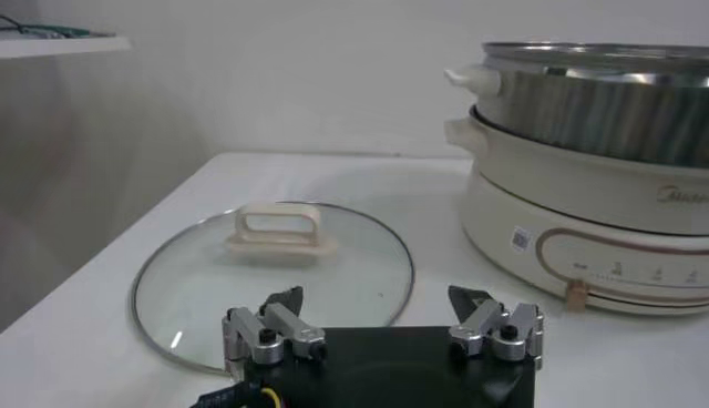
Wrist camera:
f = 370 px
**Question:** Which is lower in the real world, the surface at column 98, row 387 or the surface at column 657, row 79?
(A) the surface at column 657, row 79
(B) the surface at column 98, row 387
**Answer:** B

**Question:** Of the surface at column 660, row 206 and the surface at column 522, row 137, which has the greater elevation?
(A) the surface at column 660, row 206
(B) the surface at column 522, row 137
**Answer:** B

